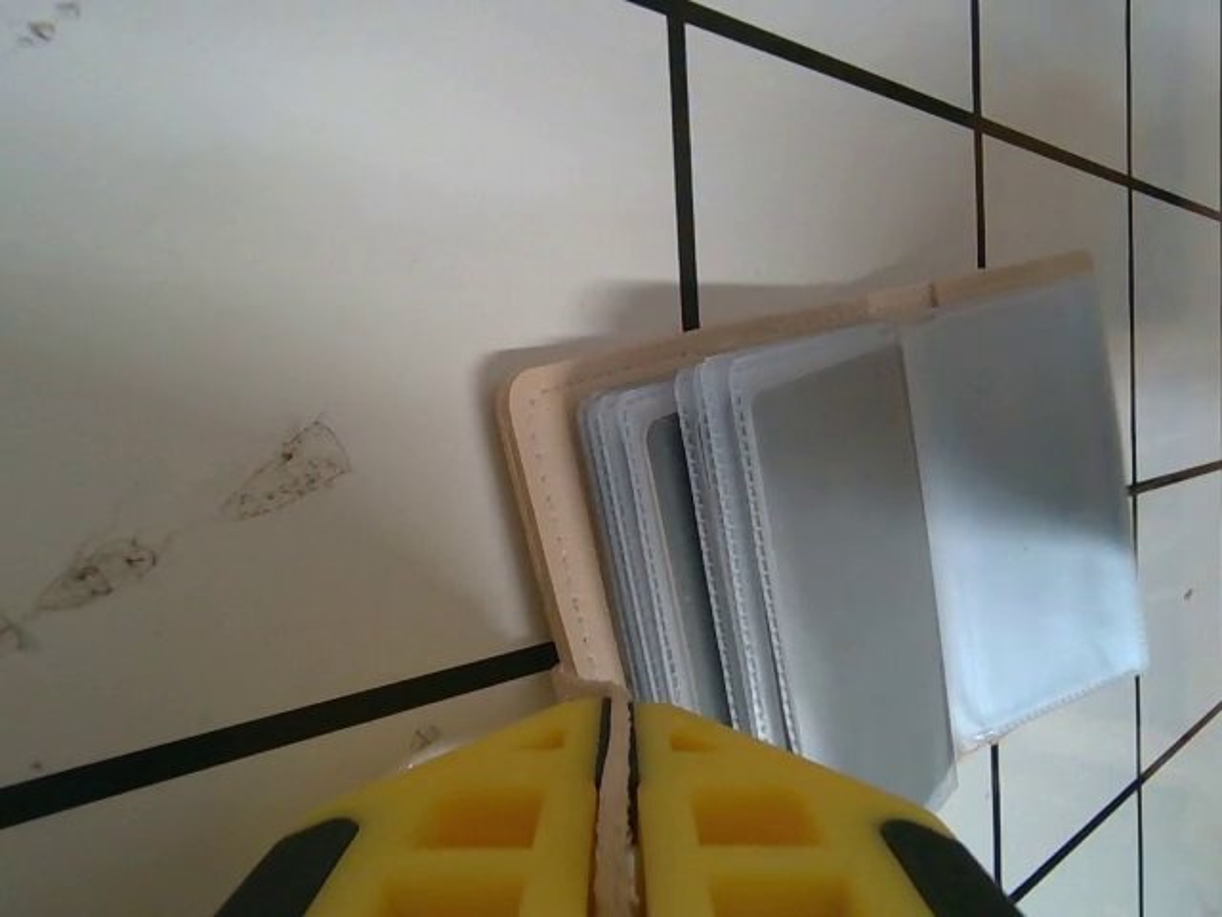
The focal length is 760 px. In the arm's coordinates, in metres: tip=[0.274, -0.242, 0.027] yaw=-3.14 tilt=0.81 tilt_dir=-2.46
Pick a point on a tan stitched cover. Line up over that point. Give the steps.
Tan stitched cover: pixel (541, 497)
Where the gripper would land: (535, 702)
Gap right in the image ≈ -0.002 m
Gap up in the image ≈ 0.029 m
Image right, in the arm's axes = (cos(yaw), sin(yaw)) = (cos(-3.14), sin(-3.14)) = (-1.000, -0.002)
Image up, in the arm's axes = (-sin(yaw), cos(yaw)) = (0.002, -1.000)
Move = gap right × image right + gap up × image up = -0.002 × (-1.000, -0.002) + 0.029 × (0.002, -1.000) = (0.002, -0.029) m
New position = tip + move = (0.274, -0.242) + (0.002, -0.029) = (0.276, -0.271) m
Length of the move = √(0.002² + (-0.029)²) = 0.029 m
Lined up before moving (within 0.02 m)? 0.029 ≥ 0.02, so no
